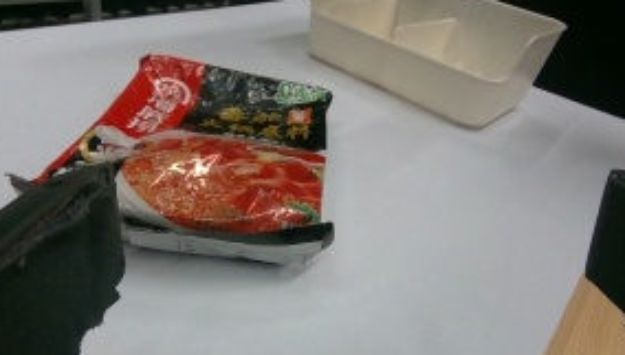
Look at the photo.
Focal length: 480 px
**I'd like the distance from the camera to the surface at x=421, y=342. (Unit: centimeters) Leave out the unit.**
22.5

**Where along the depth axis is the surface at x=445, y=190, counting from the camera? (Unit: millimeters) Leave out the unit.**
342

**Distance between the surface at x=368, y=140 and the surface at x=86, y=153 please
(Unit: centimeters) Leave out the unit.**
21.3

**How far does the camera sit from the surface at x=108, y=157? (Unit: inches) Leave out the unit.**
9.9

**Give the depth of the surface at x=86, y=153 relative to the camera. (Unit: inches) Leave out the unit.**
9.9

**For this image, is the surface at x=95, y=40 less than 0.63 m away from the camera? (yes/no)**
yes

